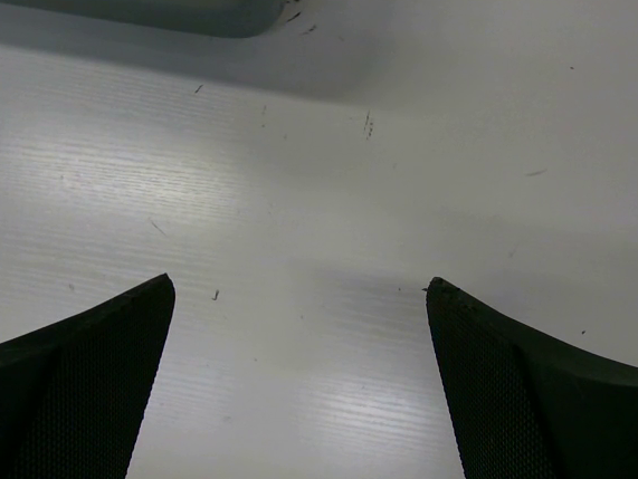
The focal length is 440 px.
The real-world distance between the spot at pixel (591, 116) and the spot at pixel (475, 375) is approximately 10.8 inches.
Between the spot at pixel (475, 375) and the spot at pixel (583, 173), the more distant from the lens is the spot at pixel (583, 173).
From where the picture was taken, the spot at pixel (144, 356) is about 5.0 inches away.
